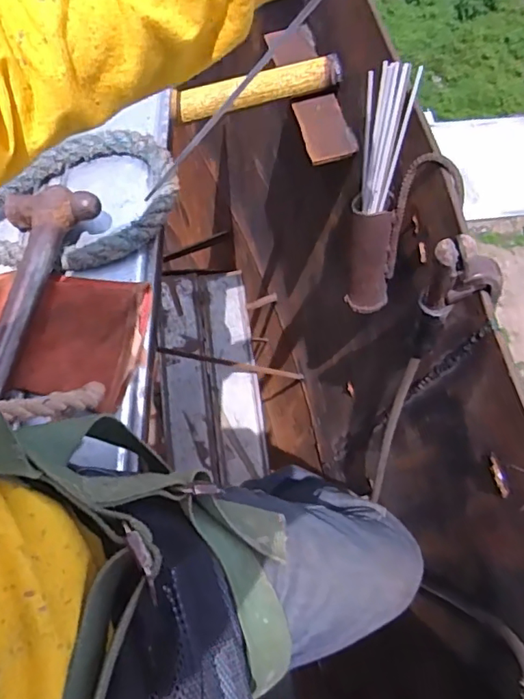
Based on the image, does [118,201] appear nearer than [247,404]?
Yes

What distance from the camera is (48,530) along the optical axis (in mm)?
302

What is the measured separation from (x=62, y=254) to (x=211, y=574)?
0.41 meters

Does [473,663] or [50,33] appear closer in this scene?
[50,33]

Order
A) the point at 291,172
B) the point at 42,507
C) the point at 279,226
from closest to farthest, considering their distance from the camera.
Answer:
the point at 42,507, the point at 291,172, the point at 279,226

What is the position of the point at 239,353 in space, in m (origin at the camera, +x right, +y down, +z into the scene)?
(-0.073, 0.012, 1.699)

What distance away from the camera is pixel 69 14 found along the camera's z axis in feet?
0.89

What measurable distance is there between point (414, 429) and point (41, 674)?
668 mm

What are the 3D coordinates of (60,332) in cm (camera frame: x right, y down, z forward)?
(-22.8, -2.0, 58.9)

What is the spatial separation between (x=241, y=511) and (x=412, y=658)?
63.4 cm

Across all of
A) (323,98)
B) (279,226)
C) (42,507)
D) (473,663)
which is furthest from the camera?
(279,226)

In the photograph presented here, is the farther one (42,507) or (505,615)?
(505,615)

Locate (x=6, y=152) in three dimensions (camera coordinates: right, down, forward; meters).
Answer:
(-0.142, -0.109, 0.289)

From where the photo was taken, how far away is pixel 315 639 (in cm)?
47.9

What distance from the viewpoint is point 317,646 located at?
0.49 m

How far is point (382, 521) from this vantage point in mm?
620

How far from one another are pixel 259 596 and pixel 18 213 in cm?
49.8

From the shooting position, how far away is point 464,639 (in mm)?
743

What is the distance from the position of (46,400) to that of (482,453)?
490mm

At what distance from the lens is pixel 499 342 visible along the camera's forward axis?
0.54m

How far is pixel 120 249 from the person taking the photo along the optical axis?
61.6 cm

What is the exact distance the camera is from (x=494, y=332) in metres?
0.55

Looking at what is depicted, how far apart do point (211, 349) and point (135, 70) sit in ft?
4.62
